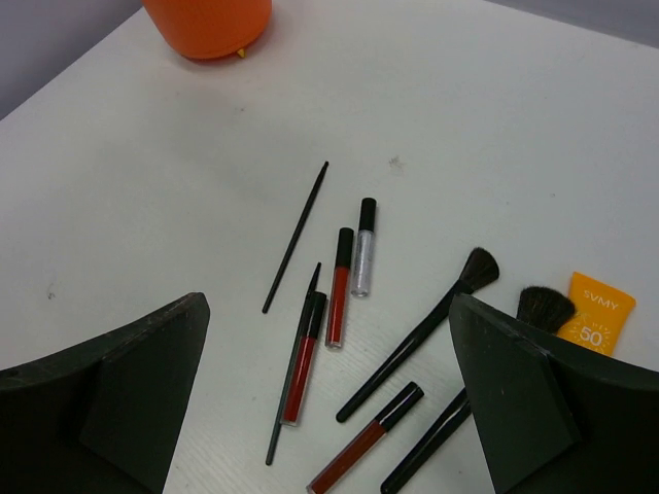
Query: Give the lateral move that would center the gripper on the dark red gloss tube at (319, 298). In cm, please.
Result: Left: 0.6 cm
